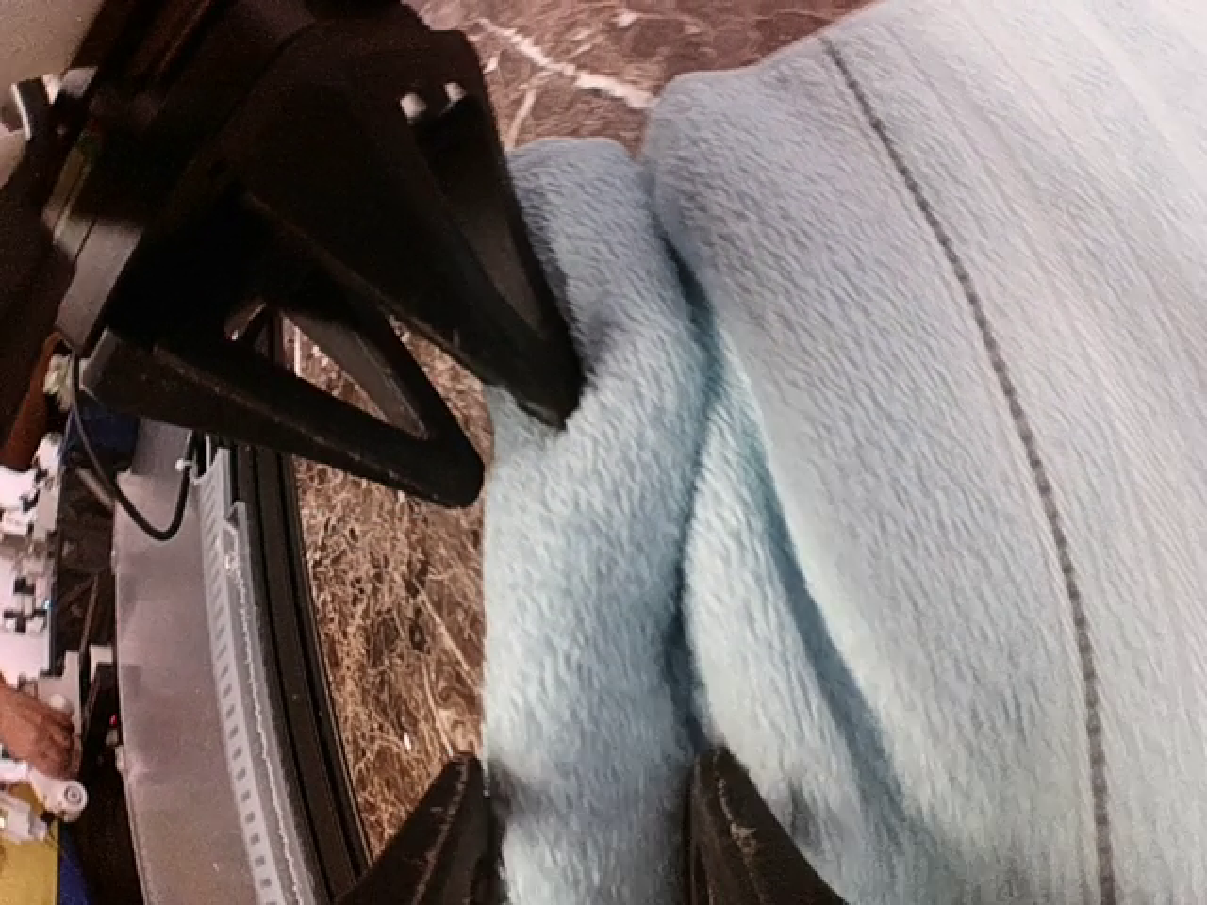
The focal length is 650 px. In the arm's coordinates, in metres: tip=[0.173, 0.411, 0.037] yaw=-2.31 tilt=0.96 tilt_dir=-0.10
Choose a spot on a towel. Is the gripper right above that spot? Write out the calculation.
Towel: at (908, 472)
Where the gripper would land: (588, 781)
Gap right in the image ≈ 0.048 m
Gap up in the image ≈ 0.045 m
Image right, in the arm's axes = (cos(yaw), sin(yaw)) = (cos(-2.31), sin(-2.31)) = (-0.674, -0.739)
Image up, in the arm's axes = (-sin(yaw), cos(yaw)) = (0.739, -0.674)
Move = gap right × image right + gap up × image up = 0.048 × (-0.674, -0.739) + 0.045 × (0.739, -0.674) = (0.001, -0.066) m
Target = tip + move = (0.173, 0.411) + (0.001, -0.066) = (0.174, 0.345) m
Distance to move = √(0.001² + (-0.066)²) = 0.066 m
Lined up (within 0.02 m)? 0.066 ≥ 0.02, so no
